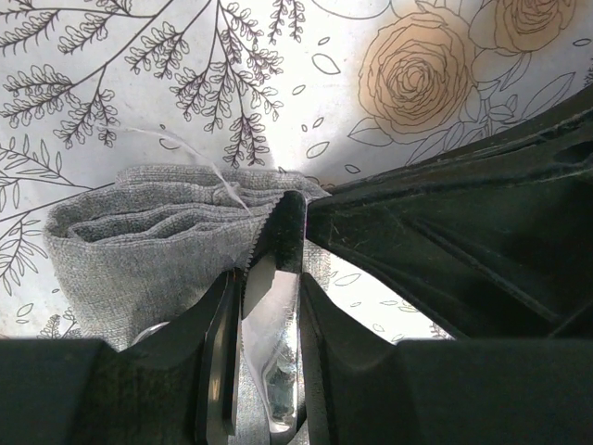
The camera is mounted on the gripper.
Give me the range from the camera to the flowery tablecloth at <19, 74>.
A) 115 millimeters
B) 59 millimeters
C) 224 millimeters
A) 115 millimeters

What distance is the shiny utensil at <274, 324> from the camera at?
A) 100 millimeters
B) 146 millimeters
B) 146 millimeters

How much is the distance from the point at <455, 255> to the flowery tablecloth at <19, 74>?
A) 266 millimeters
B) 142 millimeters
B) 142 millimeters

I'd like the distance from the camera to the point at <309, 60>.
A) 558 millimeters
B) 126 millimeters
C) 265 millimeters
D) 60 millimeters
B) 126 millimeters

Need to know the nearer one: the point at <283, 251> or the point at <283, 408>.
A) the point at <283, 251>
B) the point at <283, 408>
A) the point at <283, 251>

